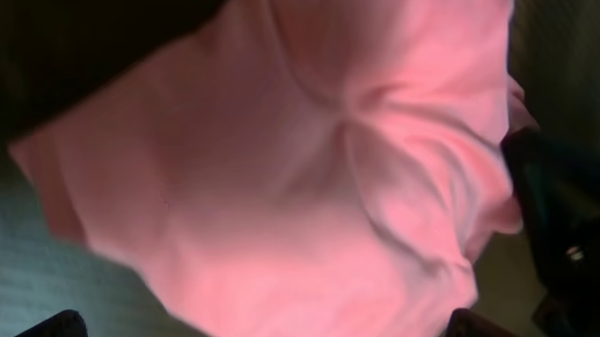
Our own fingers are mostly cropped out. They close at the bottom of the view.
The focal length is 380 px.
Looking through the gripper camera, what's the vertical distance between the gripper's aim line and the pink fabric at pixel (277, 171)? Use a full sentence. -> Relative to where the jaws point in the wrist view, the pink fabric is 1.1 cm up.
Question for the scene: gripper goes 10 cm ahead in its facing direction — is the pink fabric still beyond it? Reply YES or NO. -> NO
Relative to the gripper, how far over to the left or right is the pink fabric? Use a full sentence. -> I need to move sideways to line up with the pink fabric, and the move is 0.8 cm right.
